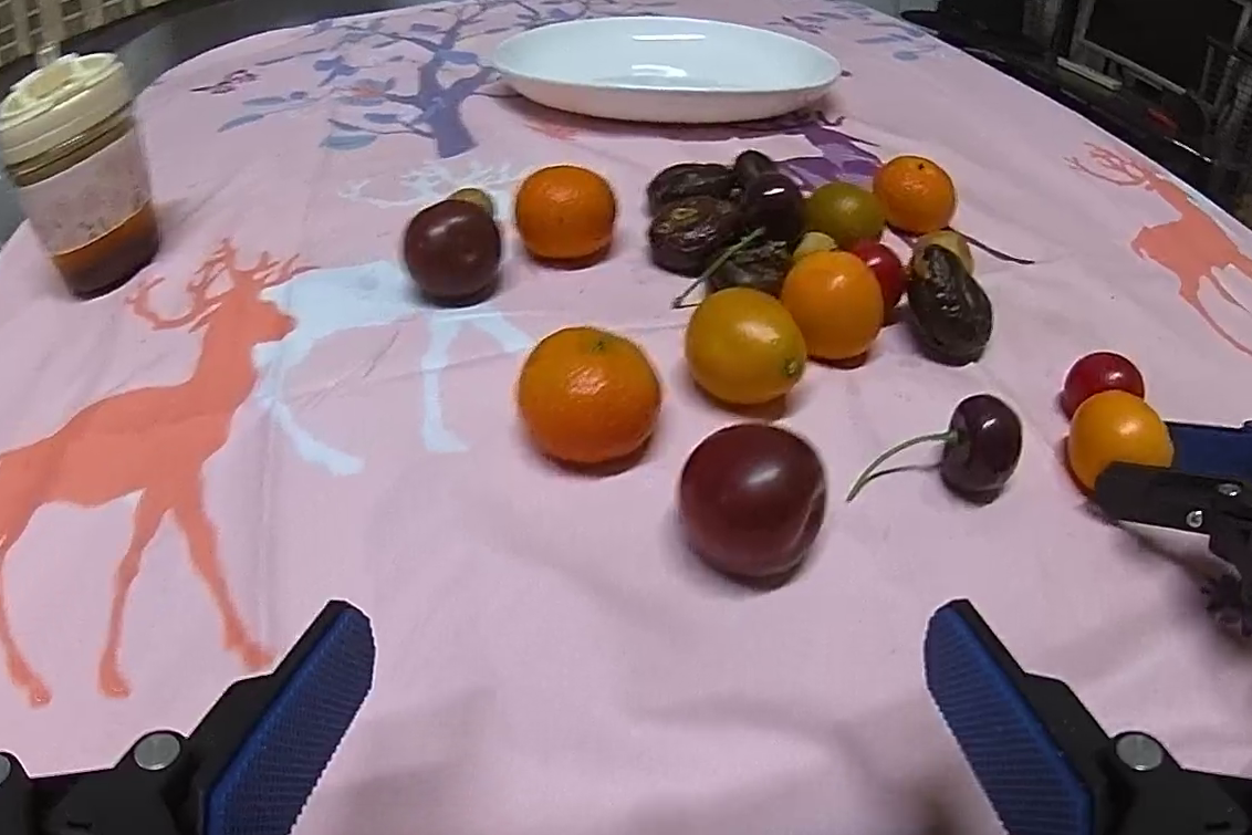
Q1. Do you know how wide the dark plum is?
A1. I'd put it at 37 mm.

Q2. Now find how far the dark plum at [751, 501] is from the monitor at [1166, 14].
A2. Just about 1696 mm.

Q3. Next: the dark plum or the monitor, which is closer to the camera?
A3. The closer one is the dark plum.

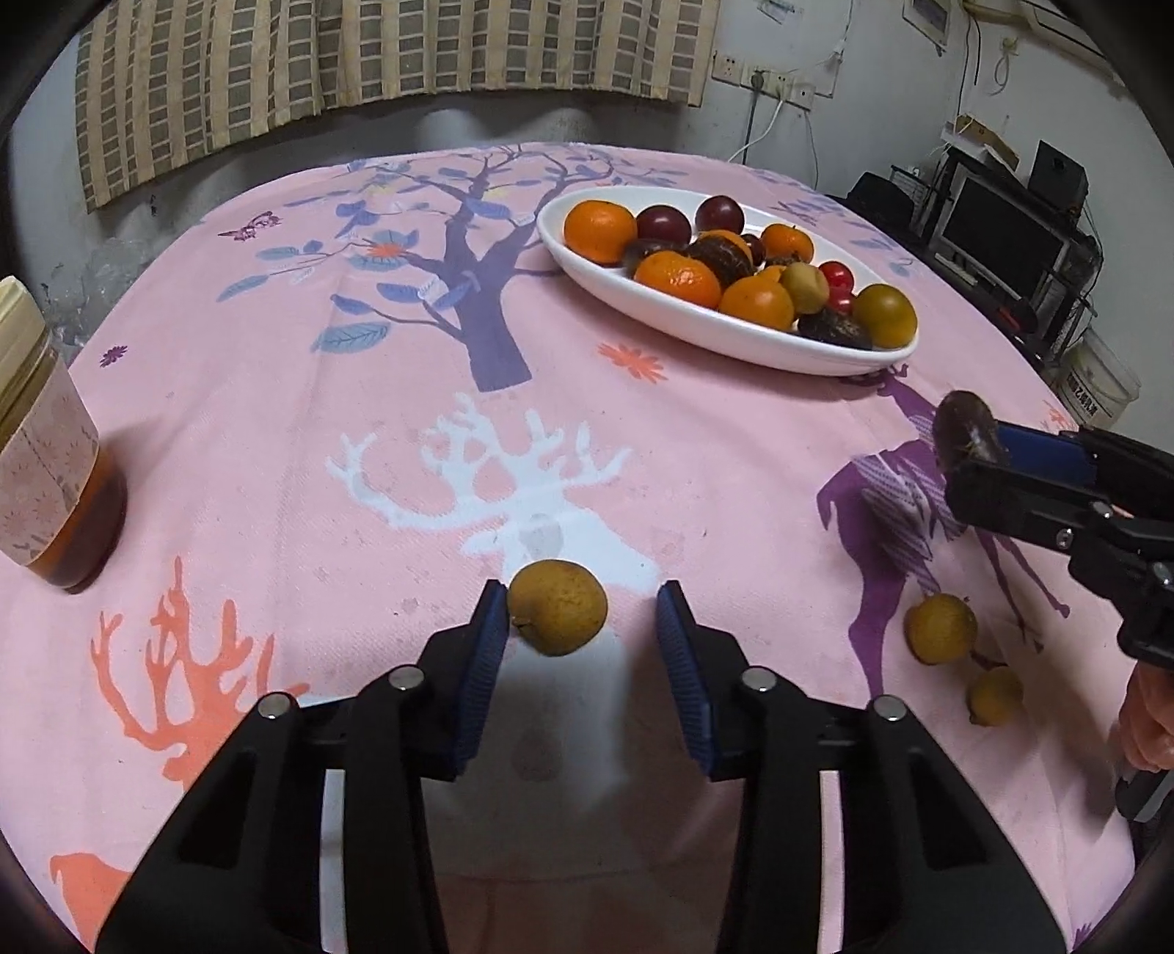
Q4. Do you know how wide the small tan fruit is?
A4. I'd put it at 26 mm.

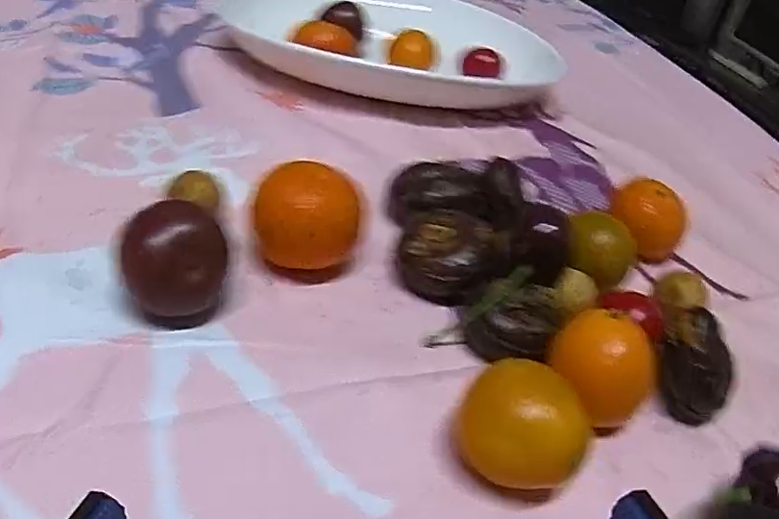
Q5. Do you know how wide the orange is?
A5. I'd put it at 41 mm.

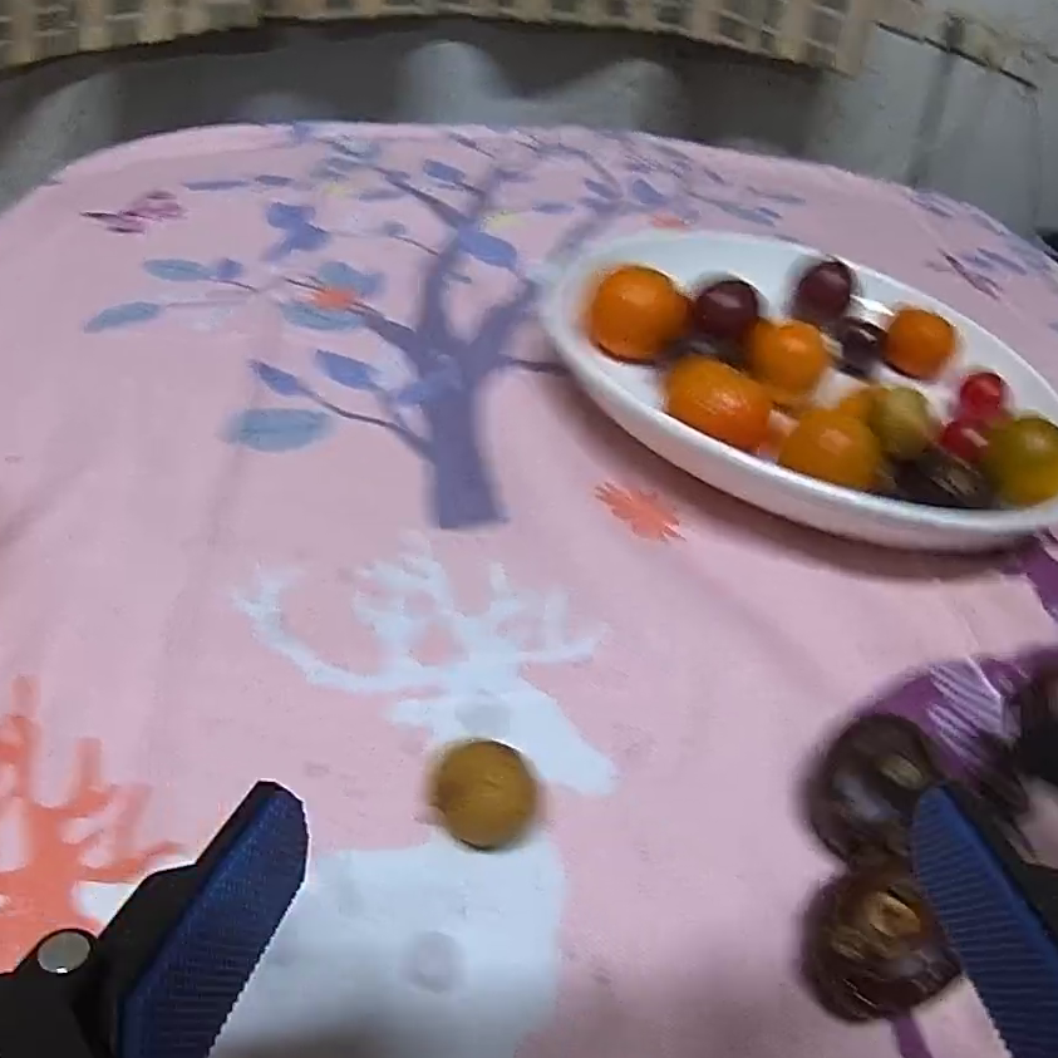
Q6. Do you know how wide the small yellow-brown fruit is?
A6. I'd put it at 26 mm.

